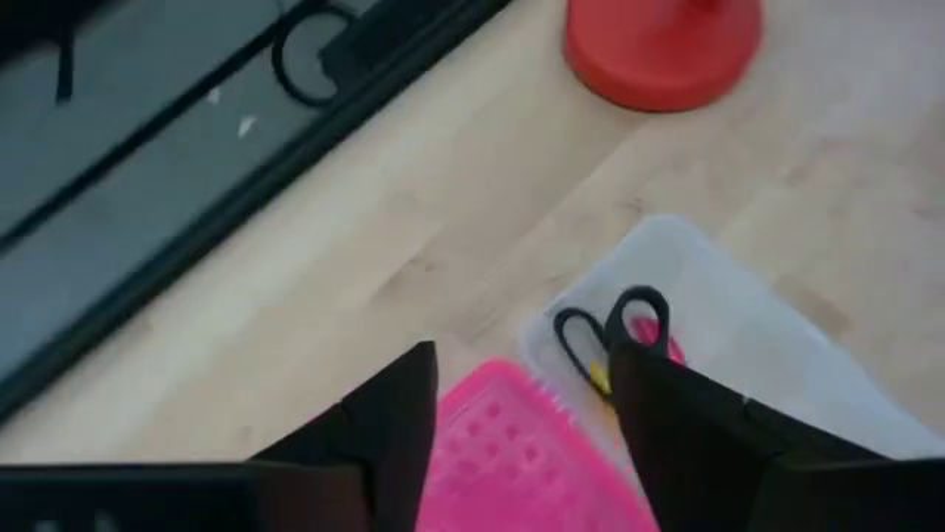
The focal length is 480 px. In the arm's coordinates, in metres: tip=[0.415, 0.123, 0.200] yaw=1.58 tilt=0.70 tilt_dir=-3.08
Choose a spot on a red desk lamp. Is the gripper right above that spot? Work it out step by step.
Red desk lamp: pixel (657, 52)
Where the gripper would land: (509, 413)
Offset right in the image ~ 0.111 m
Offset up in the image ~ 0.245 m
Image right, in the arm's axes = (cos(yaw), sin(yaw)) = (cos(1.58), sin(1.58)) = (-0.009, 1.000)
Image up, in the arm's axes = (-sin(yaw), cos(yaw)) = (-1.000, -0.009)
Move = offset right * image right + offset up * image up = 0.111 * (-0.009, 1.000) + 0.245 * (-1.000, -0.009) = (-0.246, 0.109) m
Target = tip + move = (0.415, 0.123) + (-0.246, 0.109) = (0.169, 0.232) m
Length of the move = sqrt((-0.246)**2 + 0.109**2) = 0.269 m
Lined up (within 0.02 m)? 0.269 >= 0.02, so no
